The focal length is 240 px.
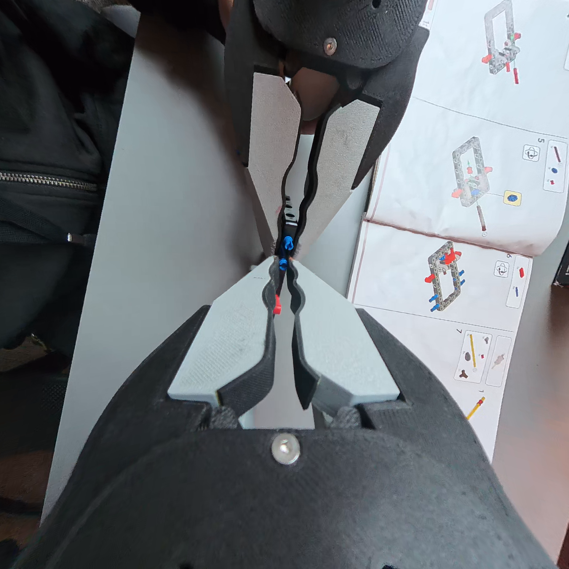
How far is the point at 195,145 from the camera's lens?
0.226 m

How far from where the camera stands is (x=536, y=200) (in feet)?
0.781

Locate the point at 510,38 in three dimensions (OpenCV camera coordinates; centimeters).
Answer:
(22.8, -24.8, 24.0)

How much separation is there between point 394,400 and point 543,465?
15.23 inches

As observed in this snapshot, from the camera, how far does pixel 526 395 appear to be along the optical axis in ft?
0.878

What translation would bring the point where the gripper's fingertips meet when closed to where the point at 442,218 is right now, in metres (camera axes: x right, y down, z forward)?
(0.158, -0.052, 0.086)

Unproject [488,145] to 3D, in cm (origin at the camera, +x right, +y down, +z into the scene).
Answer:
(20.7, -14.1, 24.2)

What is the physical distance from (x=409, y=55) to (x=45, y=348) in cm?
49.6

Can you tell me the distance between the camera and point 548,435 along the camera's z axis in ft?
0.899

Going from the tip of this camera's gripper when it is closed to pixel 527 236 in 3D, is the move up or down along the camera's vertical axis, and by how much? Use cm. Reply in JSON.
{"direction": "up", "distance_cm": 3.4}

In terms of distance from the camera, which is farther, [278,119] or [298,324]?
[278,119]

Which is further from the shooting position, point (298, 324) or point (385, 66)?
point (385, 66)

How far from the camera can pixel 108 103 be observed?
23.8 cm

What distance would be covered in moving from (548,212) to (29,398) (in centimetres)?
57.2

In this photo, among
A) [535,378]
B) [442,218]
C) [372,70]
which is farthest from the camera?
[535,378]

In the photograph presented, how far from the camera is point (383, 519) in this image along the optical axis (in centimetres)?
4.1

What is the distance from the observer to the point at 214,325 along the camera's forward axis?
0.283 feet

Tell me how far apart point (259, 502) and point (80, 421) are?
0.286m

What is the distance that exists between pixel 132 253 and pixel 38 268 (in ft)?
0.246

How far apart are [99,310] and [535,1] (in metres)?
0.529

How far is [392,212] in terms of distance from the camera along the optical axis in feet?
0.763

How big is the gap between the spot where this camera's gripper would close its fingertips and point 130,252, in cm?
16.4

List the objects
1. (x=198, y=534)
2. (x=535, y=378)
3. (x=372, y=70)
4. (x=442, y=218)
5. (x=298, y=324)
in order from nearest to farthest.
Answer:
(x=198, y=534), (x=298, y=324), (x=372, y=70), (x=442, y=218), (x=535, y=378)

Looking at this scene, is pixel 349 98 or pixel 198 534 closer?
pixel 198 534

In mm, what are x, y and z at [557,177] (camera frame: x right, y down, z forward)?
(274, -108, 240)

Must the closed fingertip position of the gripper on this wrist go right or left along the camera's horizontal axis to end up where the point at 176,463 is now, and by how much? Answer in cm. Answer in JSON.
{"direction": "left", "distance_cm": 2.1}

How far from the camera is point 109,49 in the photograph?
22.1cm
